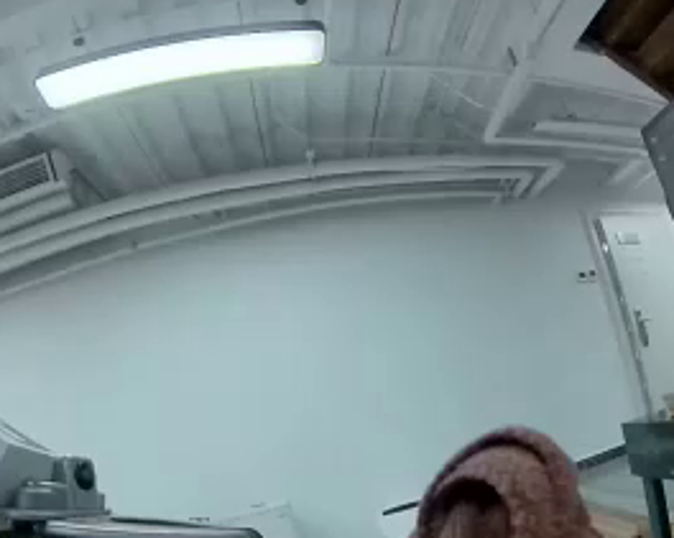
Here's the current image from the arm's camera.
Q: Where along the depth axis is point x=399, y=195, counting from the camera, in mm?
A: 2830 millimetres
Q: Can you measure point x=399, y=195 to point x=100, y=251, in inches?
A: 83.8 inches
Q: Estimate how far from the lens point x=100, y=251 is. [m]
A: 2.771 metres
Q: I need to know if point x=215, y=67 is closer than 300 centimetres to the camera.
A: yep
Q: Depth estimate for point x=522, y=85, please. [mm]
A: 2022 millimetres
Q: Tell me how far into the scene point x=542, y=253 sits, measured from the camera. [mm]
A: 2836 millimetres
